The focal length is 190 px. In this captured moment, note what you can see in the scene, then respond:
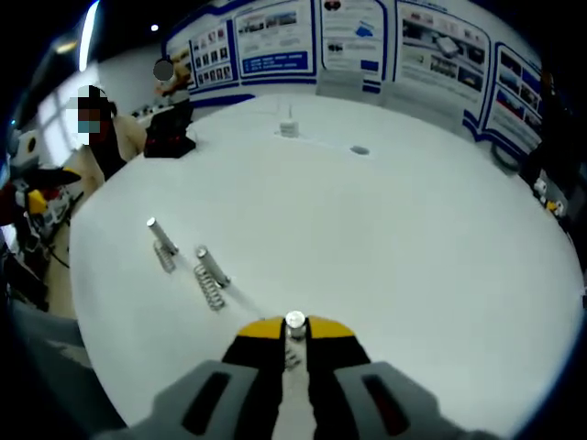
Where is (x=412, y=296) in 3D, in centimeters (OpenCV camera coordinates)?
(12.0, 7.2, 16.5)

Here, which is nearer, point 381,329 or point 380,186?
point 381,329

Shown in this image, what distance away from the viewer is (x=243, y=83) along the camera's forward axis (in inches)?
84.00

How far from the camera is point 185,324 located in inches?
5.99

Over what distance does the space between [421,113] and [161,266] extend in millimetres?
1049

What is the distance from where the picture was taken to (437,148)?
425 millimetres

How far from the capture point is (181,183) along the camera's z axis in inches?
12.54

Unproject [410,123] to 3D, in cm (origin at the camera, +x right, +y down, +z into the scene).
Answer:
(44.4, -40.5, 57.5)

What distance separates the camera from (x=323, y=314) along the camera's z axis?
16.2cm

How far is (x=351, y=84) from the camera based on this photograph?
4.541ft

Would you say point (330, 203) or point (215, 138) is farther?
point (215, 138)

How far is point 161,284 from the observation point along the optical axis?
0.593 feet

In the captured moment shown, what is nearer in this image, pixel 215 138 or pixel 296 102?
pixel 215 138

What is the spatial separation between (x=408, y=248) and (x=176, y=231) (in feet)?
1.01

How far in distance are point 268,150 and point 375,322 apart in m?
0.36

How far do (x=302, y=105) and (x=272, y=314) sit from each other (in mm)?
759

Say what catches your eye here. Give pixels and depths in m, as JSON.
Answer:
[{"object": "end pin", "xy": [293, 319], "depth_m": 0.102}]

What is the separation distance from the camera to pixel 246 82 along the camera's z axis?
6.907 feet
